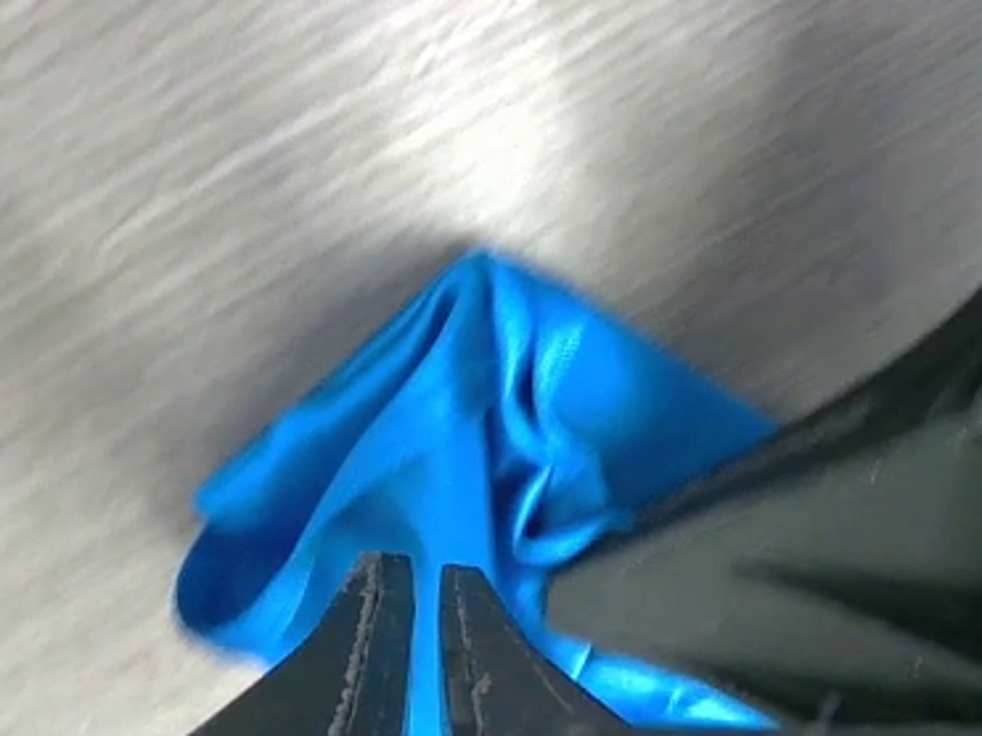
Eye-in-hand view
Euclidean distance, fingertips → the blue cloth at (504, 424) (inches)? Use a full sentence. The blue cloth is located 1.4 inches from the end effector's fingertips.
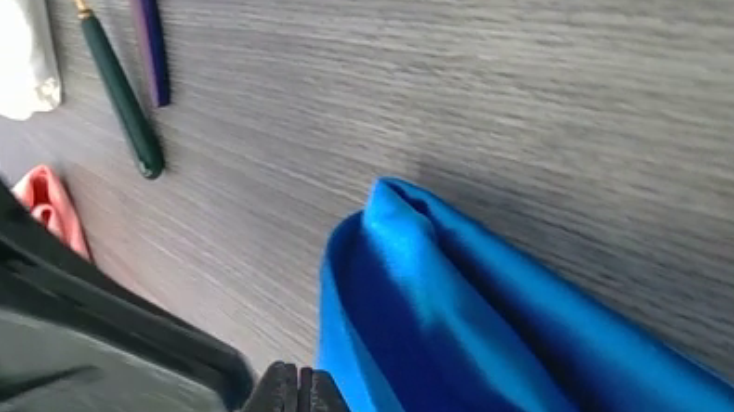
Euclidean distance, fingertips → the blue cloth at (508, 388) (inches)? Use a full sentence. The blue cloth is located 1.7 inches from the end effector's fingertips.
